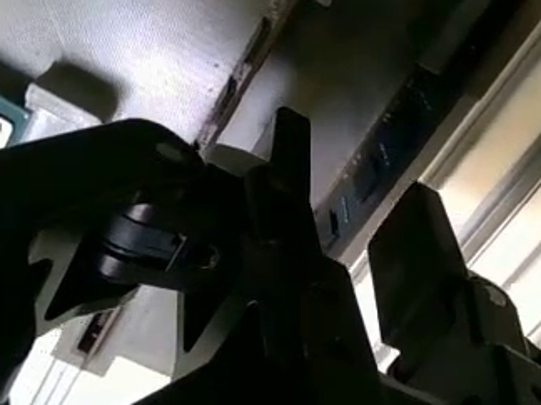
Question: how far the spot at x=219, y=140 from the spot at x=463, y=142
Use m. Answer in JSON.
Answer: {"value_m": 0.061}

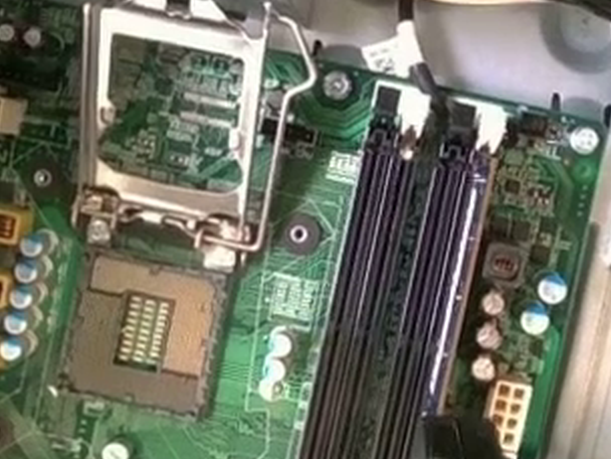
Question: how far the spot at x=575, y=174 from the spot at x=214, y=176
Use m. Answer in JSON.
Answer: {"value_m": 0.103}

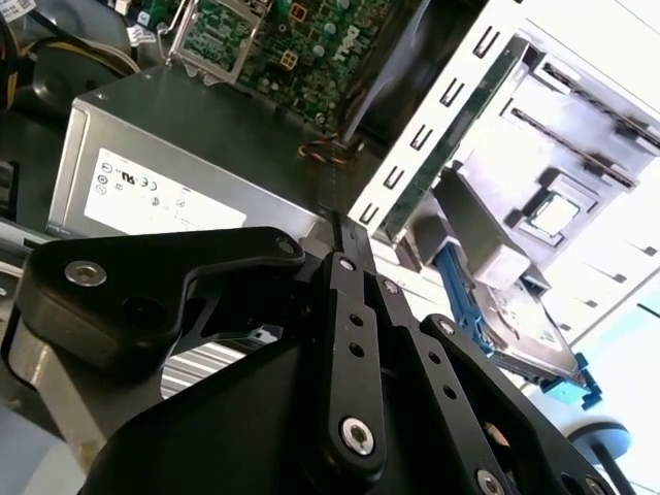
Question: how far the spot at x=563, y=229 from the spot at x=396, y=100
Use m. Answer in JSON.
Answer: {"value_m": 0.283}

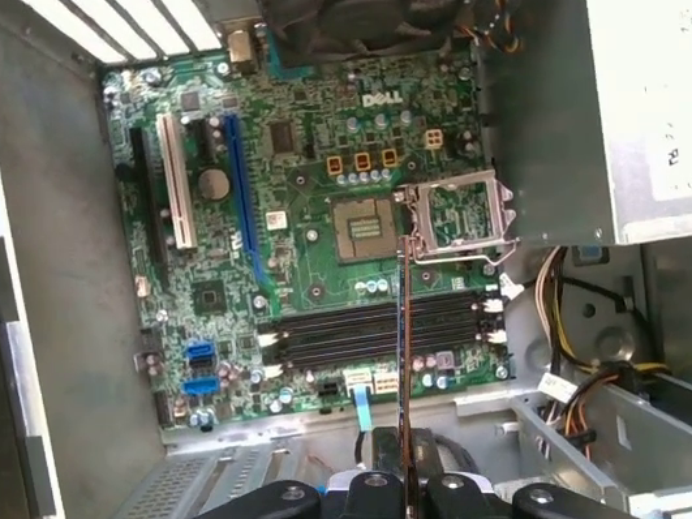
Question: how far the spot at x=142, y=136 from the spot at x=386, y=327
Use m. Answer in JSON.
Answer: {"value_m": 0.201}

